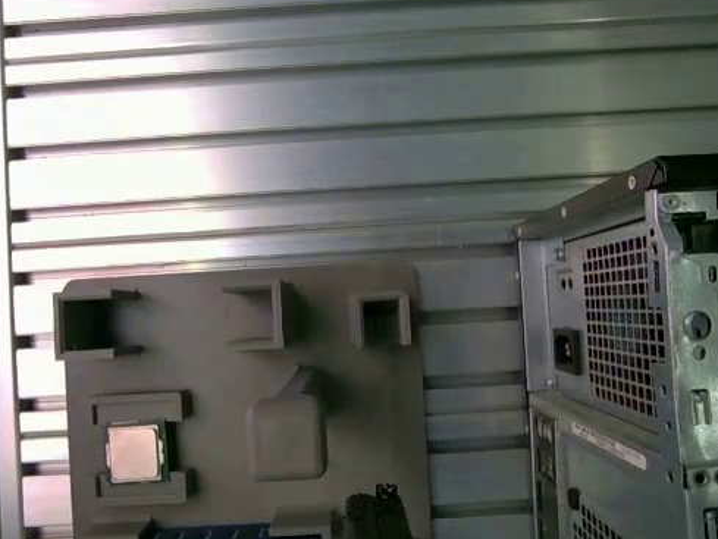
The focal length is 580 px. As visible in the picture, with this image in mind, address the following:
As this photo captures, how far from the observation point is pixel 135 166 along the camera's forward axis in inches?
14.38

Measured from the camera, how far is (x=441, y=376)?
36.0 cm

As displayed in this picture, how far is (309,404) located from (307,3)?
0.893ft

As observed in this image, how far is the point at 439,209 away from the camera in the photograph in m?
0.366

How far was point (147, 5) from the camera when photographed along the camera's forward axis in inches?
14.65

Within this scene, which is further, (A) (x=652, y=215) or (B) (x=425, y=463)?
(B) (x=425, y=463)

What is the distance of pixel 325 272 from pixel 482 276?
3.84 inches

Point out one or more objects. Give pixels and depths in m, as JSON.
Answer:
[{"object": "cpu", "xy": [132, 453], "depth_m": 0.333}]

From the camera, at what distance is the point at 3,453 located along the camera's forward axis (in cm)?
35.1

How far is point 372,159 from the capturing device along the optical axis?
1.207ft

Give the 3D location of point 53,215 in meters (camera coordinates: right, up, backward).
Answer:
(-0.195, 0.035, -0.364)

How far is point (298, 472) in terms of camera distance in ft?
0.691

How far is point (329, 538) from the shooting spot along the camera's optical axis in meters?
0.321

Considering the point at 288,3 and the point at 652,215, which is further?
the point at 288,3

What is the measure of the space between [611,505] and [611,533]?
1.2 cm

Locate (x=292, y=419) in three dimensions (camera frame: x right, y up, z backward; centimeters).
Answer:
(-2.5, -5.5, -21.2)

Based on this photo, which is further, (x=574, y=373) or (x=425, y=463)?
(x=425, y=463)

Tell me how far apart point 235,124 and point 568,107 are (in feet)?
0.691
